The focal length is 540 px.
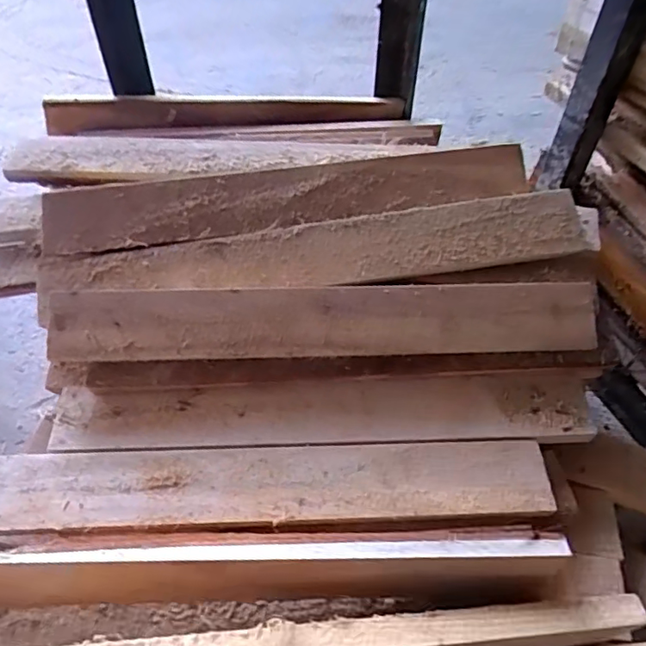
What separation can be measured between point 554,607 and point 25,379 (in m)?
0.84

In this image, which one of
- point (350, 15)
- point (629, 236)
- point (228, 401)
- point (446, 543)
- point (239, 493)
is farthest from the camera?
point (350, 15)

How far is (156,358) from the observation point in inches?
18.98

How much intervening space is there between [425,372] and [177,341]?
230 millimetres

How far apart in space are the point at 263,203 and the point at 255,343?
142 mm

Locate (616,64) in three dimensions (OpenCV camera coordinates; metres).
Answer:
(0.287, -0.253, 0.526)

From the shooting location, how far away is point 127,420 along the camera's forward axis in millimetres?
482

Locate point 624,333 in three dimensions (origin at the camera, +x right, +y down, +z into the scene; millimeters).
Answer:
(366, 13, 655)

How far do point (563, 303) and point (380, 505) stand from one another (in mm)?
247

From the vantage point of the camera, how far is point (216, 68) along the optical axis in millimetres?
1673

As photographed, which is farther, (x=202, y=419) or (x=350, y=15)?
(x=350, y=15)

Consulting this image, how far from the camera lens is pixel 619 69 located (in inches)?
20.78

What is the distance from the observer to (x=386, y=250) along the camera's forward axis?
0.51m

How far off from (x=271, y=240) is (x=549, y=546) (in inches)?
13.46

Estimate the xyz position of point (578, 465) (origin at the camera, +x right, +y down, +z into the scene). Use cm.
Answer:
(24.6, 13.7, 51.8)

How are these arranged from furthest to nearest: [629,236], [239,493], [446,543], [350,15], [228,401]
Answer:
[350,15] → [629,236] → [228,401] → [239,493] → [446,543]

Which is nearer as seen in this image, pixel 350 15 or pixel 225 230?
pixel 225 230

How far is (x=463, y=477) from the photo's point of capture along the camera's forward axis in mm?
465

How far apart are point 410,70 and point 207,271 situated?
1.658ft

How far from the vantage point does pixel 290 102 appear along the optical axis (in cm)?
75.4

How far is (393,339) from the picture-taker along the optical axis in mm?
490

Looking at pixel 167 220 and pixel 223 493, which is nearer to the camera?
pixel 223 493

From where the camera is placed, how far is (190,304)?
0.48 meters
